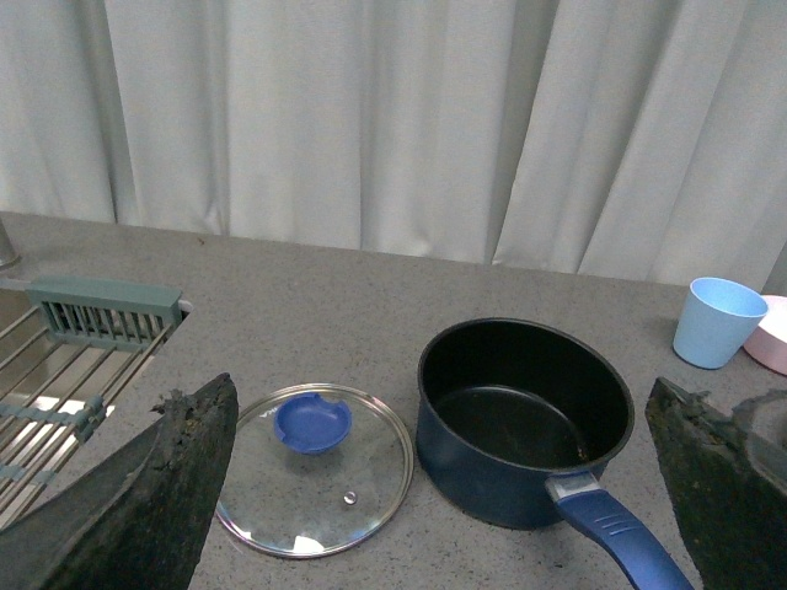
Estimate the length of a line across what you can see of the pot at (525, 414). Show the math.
Real size ≈ 15.4 cm
Edges: (531, 529), (604, 360)
Size in pixels = sqrt((604 - 531)^2 + (529 - 360)^2) = 184 px
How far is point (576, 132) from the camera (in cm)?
60.2
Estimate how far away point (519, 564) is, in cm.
35.2
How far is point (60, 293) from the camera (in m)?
0.61
